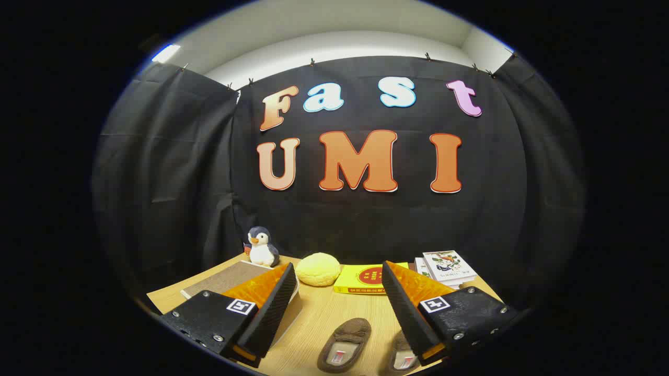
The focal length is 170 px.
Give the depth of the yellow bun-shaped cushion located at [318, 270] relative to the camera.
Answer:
0.529 m
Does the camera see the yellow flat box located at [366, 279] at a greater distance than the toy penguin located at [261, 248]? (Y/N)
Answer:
N
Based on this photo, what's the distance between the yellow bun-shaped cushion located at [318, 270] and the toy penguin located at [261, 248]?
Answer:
0.280 m
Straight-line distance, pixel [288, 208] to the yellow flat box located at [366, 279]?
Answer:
0.581 m
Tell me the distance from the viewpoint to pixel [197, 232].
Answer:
0.812 m
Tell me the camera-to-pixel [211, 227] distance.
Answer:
0.898 m
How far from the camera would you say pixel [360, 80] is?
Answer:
0.730 m
